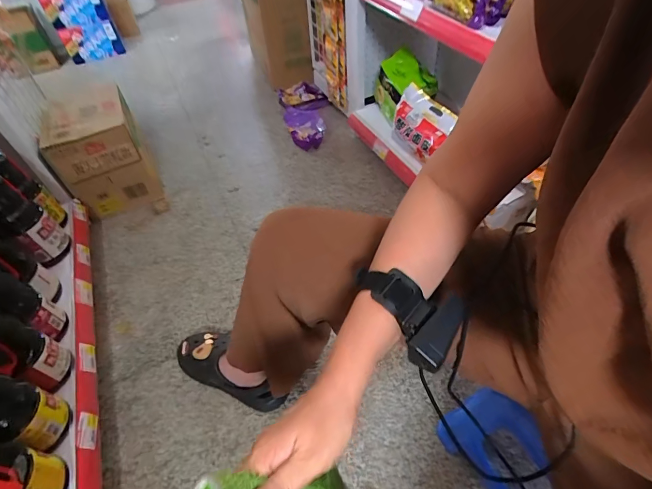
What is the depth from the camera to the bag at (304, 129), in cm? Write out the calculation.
Edges: (305, 110), (305, 151)
Real size across the view ≈ 14.9 cm
Size in the image = 151 - 110 = 41 px
Focal length ≈ 370 px
Depth = focal length · real size / size in the image = 370 · 14.9 / 41 = 134.5 cm
